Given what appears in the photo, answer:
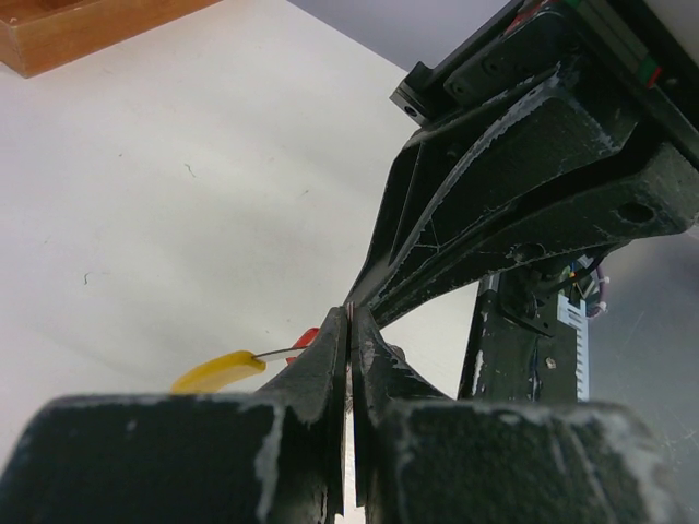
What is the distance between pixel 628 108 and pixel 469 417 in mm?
89

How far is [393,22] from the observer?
63.0 centimetres

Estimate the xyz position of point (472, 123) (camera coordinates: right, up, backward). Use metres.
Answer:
(0.034, 0.041, -0.126)

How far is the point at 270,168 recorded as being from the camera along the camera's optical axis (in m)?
0.43

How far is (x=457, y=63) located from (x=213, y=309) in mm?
263

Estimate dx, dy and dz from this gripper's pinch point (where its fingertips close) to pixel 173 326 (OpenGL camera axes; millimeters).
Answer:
(-132, -29, -163)

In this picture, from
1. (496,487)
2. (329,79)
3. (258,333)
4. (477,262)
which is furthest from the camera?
(329,79)

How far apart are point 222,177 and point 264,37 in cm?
25.4

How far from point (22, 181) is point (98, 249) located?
0.270 feet

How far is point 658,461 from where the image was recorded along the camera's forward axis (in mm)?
31

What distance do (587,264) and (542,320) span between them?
144 mm

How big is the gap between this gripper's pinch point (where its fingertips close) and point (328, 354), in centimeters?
5.0

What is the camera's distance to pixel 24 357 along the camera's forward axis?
0.27m

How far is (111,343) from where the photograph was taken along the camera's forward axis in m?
0.29

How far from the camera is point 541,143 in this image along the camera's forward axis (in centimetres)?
9.7

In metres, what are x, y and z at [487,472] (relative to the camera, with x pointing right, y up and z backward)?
(0.009, -0.015, -0.030)

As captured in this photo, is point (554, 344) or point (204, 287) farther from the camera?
point (554, 344)

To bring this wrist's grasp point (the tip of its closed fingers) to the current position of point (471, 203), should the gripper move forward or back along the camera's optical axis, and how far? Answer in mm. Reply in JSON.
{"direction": "back", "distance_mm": 27}

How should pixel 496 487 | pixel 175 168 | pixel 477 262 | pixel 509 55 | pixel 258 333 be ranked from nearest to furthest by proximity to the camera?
pixel 496 487 → pixel 509 55 → pixel 477 262 → pixel 258 333 → pixel 175 168

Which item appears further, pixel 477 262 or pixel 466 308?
pixel 466 308

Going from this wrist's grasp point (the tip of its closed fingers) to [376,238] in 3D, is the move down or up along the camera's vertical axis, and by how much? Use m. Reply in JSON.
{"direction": "up", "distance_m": 0.029}

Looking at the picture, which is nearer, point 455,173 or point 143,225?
point 455,173

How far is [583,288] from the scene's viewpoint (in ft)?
1.68

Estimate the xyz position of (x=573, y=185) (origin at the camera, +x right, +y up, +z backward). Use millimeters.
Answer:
(54, 19, -105)

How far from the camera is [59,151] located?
35.2cm

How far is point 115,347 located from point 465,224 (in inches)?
10.46

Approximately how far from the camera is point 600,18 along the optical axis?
8.7 centimetres
